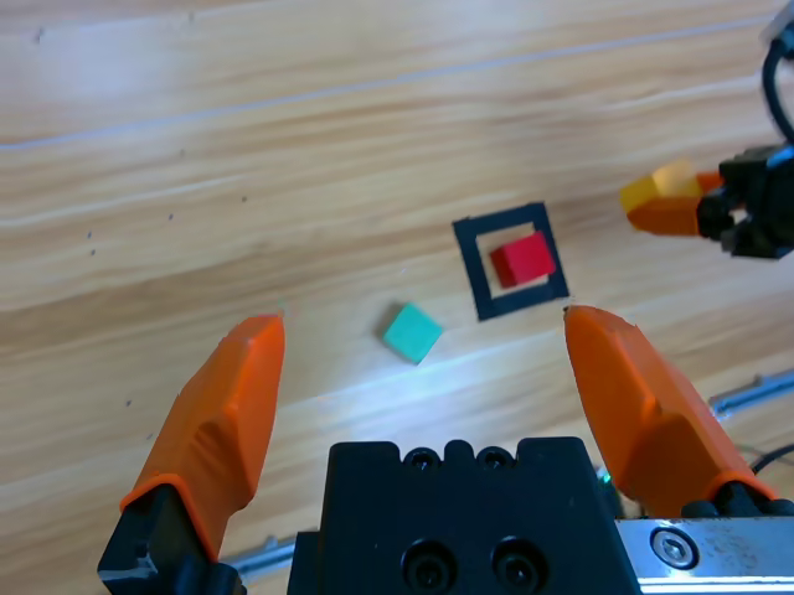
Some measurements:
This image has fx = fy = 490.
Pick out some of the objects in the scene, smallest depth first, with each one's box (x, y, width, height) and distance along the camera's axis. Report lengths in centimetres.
- green cube: [383, 304, 59, 60], 42.4 cm
- red cube: [490, 232, 66, 57], 44.8 cm
- black square frame: [453, 203, 116, 118], 48.4 cm

